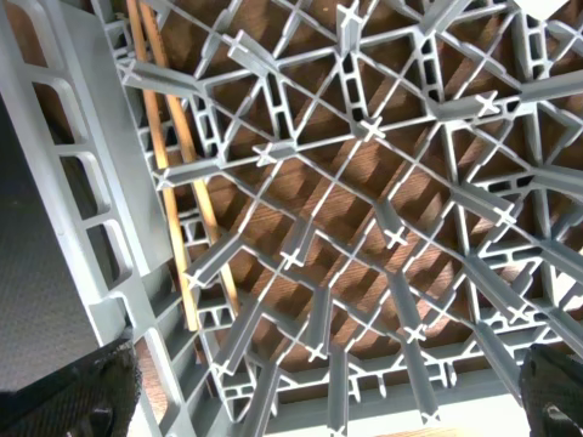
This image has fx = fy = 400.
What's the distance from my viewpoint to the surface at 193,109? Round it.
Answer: Approximately 27 centimetres
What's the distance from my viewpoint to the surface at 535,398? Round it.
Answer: Approximately 8 centimetres
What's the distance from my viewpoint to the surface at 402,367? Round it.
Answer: Approximately 29 centimetres
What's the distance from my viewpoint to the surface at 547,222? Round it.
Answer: Approximately 25 centimetres
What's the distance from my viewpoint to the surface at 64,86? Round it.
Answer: Approximately 22 centimetres
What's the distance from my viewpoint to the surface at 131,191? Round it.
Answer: Approximately 26 centimetres
